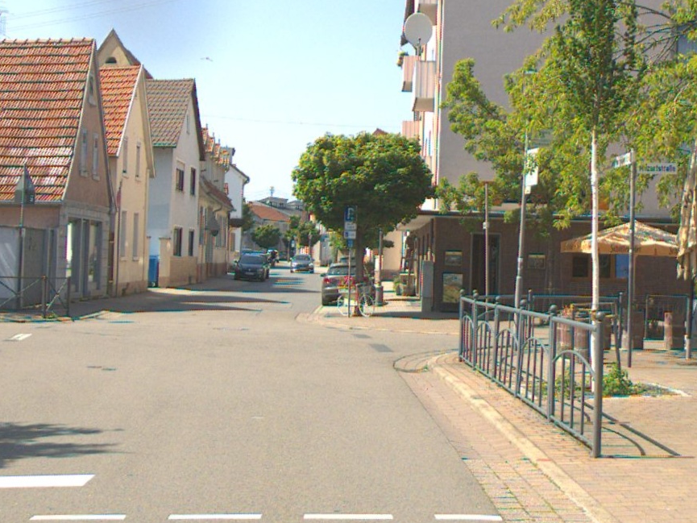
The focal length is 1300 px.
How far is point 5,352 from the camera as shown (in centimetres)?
2070

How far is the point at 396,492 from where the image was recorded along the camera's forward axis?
8.27m

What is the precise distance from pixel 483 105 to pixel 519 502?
27.3 meters

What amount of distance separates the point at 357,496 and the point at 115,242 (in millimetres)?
36871

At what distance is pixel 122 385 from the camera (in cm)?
1587

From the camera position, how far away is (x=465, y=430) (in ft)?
38.3

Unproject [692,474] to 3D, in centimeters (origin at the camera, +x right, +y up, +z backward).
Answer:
(234, -138, -883)

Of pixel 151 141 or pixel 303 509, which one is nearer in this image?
pixel 303 509

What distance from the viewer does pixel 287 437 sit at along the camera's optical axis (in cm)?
1100

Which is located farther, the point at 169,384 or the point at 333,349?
the point at 333,349

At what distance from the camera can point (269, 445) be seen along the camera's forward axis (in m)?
10.4

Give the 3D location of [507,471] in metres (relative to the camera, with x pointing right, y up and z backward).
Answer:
(1.12, -1.42, -9.23)

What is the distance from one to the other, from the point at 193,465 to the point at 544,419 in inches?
149

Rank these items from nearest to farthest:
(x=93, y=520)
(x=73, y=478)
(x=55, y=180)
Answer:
(x=93, y=520) → (x=73, y=478) → (x=55, y=180)

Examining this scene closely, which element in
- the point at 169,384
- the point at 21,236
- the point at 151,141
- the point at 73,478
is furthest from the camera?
the point at 151,141

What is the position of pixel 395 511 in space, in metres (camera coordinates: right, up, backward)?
(0.27, -1.38, -7.57)

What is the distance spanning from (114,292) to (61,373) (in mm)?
26404

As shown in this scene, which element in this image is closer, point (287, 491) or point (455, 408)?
point (287, 491)

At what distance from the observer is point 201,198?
65708 millimetres

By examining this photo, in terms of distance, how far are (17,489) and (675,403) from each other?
715 centimetres

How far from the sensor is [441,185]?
1350 inches

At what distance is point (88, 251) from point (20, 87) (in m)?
5.19

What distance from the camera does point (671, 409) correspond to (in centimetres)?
1243
